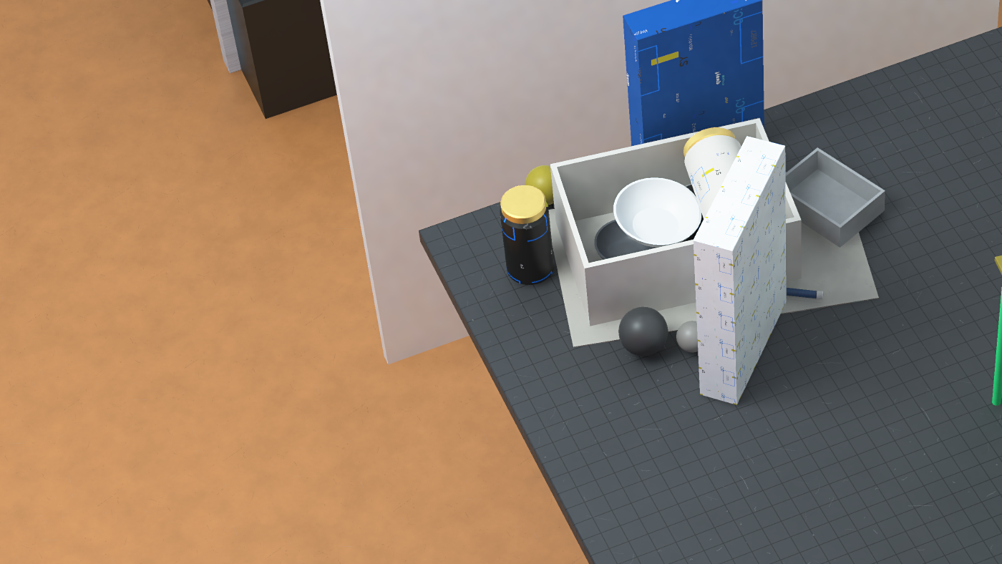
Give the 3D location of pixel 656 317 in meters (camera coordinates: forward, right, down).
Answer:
(3.655, 0.208, 0.047)

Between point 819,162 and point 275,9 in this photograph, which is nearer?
point 819,162

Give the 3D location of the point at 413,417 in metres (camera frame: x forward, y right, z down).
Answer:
(4.471, -0.144, 0.222)

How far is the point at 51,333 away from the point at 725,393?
58.64 inches

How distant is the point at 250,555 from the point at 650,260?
996 millimetres

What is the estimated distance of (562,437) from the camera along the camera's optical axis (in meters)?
3.614

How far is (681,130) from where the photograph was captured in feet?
12.578

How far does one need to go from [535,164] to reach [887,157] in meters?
0.667

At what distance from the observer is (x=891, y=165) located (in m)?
3.887

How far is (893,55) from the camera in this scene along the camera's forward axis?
4490mm

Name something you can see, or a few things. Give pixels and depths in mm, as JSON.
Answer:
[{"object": "ball", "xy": [688, 336], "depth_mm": 3661}, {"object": "jar", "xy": [527, 235], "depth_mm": 3710}]

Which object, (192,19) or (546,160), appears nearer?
(546,160)

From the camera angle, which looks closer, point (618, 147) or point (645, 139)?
point (645, 139)

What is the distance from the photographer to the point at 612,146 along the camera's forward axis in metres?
4.383

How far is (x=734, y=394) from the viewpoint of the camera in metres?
3.608

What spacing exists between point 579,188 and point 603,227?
0.209ft

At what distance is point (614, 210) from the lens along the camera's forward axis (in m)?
3.731

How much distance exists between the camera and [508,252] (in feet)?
12.321
